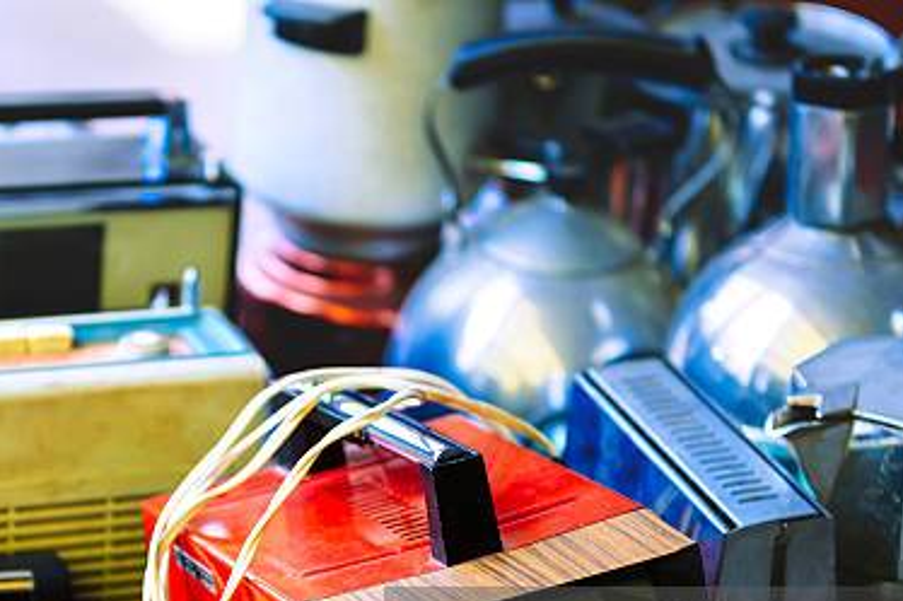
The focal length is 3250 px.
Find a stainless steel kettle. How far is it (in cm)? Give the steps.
Position in the image: (542, 252)
Endpoints: (498, 401), (609, 34)
Span in pixels = √((609 − 498)² + (401 − 34)²) = 383 px
Physical span ≈ 20.9 cm
Depth = focal length × physical span ÷ span in pixels = 3250 × 20.9 ÷ 383 = 177.3 cm
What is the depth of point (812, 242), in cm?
167.6
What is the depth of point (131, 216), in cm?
176.4
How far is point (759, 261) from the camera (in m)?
1.681
